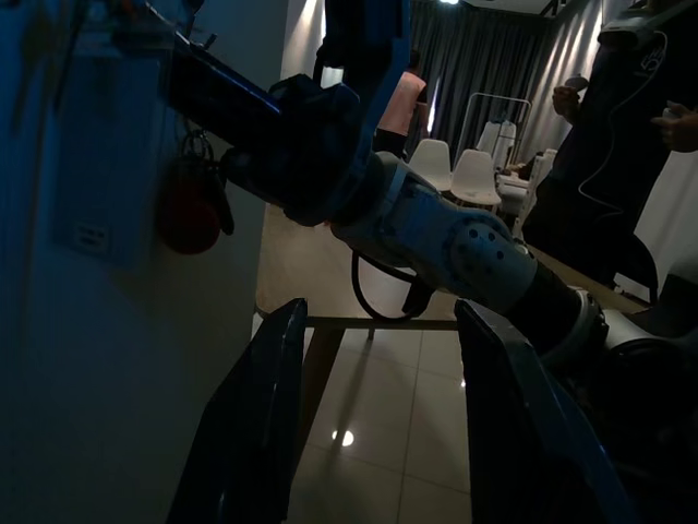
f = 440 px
Pick the nearer of pixel (570,345) and pixel (68,248).
Pixel (68,248).

Pixel (513,287) — depth?
0.255 m.

Distance from pixel (289,214) to pixel (426,247)?
0.081 m.

How far from the camera would you say pixel (426,247) is?
0.253 m.

Pixel (289,214) is how far from the camera?
0.249 m.

Is pixel (580,301) less than 0.14 m from the camera? Yes or no?
No.

What's the distance from my viewpoint to pixel (13,332)?
0.206 m.

